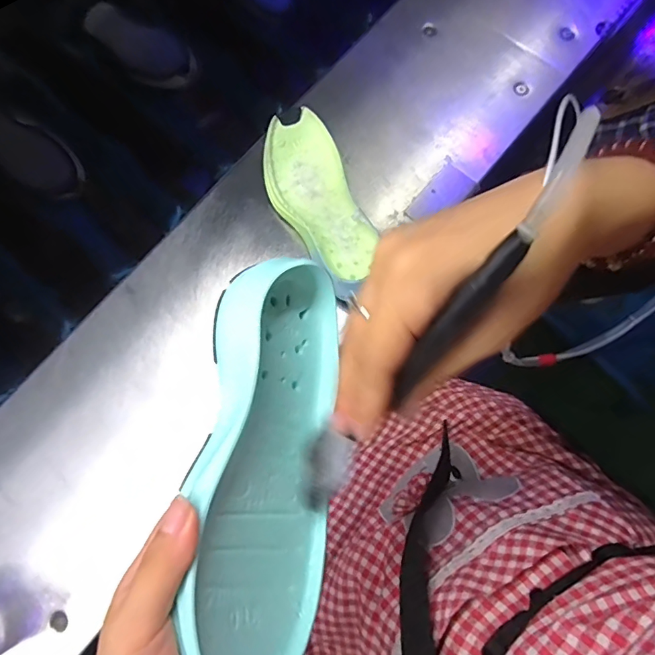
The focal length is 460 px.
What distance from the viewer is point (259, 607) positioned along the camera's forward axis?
0.712 feet

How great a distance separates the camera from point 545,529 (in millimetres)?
328

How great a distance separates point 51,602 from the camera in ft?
1.479

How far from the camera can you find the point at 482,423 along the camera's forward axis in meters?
0.444

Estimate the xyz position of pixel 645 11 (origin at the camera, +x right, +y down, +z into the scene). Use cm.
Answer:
(52.4, -52.0, 77.9)

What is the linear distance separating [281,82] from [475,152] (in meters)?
0.273

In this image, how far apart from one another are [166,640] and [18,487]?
0.375 meters

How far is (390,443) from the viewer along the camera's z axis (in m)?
0.464

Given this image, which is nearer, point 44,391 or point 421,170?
point 44,391

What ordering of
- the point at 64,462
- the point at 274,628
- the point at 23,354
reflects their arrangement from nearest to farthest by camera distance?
the point at 274,628
the point at 64,462
the point at 23,354

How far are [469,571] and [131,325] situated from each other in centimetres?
39.7

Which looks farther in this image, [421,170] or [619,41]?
[619,41]

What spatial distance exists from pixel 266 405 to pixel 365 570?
206 mm

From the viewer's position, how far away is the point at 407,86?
579 mm

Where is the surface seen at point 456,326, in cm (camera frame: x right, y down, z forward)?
(4.7, 0.0, 16.8)

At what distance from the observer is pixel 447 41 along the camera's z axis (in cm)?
60.9

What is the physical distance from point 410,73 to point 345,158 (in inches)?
5.70

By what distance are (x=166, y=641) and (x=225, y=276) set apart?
0.388 m

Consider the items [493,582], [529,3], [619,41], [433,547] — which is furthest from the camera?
[619,41]

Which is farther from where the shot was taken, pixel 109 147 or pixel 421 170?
pixel 109 147

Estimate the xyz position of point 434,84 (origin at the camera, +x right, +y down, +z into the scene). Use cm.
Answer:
(13.6, -30.7, 59.2)

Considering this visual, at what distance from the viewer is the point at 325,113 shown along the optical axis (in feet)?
1.866

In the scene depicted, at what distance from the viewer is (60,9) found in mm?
624
